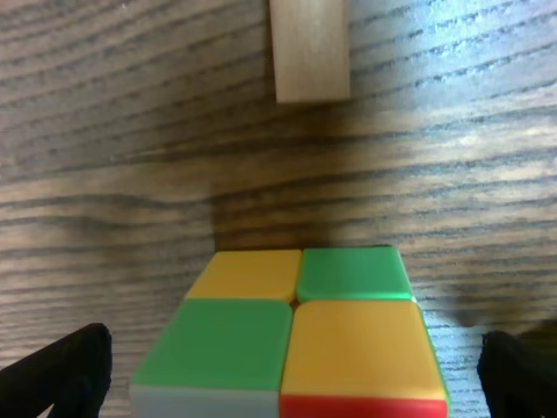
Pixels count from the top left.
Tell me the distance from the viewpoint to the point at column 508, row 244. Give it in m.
0.092 m
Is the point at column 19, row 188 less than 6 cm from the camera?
No
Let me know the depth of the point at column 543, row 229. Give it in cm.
9.0 cm
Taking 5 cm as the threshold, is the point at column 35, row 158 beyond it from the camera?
Yes
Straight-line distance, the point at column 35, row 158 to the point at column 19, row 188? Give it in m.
0.011 m
